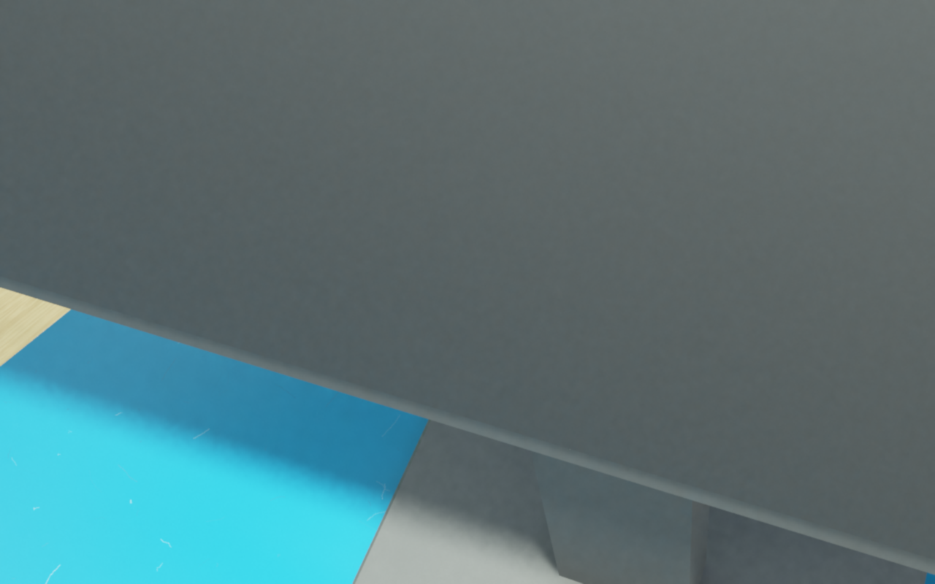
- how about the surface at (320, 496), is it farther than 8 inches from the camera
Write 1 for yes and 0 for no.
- 1
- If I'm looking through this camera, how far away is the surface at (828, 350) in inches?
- around 9.8 inches
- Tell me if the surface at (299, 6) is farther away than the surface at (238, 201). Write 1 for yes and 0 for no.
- 0
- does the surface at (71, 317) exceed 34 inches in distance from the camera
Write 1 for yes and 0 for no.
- 0
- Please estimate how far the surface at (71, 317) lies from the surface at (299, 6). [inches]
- around 16.8 inches
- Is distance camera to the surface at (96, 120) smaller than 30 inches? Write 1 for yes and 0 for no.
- 1
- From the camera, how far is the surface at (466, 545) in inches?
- around 19.4 inches
